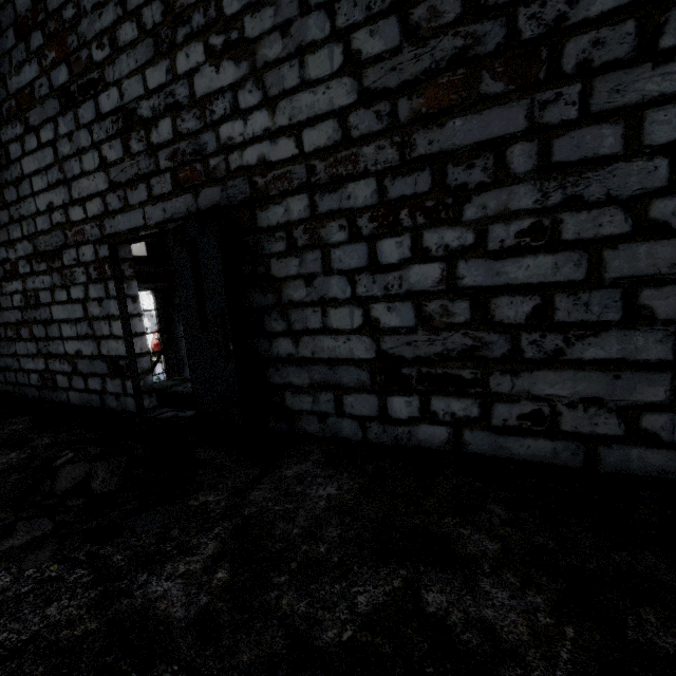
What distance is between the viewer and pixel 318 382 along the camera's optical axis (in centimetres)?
314

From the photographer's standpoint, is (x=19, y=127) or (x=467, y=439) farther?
(x=19, y=127)

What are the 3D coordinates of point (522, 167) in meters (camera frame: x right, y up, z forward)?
(1.20, 1.11, 2.19)

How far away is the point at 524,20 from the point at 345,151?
4.34 ft

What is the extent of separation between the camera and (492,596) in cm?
149

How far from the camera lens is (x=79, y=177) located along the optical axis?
164 inches

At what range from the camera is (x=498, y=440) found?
2.53 metres

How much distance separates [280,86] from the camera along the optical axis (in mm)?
2824

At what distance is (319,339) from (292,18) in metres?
2.59

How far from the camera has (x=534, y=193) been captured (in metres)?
2.19

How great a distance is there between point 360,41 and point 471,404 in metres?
2.82

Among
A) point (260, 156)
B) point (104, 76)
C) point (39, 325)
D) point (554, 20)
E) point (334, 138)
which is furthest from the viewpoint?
point (39, 325)

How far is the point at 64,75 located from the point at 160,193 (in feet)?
6.71

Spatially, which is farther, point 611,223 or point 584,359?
point 584,359

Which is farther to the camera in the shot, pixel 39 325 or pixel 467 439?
pixel 39 325

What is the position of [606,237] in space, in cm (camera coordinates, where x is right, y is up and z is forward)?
(164, 62, 207)

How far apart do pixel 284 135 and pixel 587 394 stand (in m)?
3.04

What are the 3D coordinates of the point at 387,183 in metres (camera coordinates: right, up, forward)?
(0.37, 1.18, 2.58)

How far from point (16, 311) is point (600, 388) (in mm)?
7569

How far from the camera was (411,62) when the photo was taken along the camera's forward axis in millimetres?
2373

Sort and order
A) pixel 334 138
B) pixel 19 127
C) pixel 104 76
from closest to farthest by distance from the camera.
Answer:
pixel 334 138
pixel 104 76
pixel 19 127

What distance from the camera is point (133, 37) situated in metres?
3.43

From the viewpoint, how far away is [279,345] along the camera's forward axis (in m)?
3.26
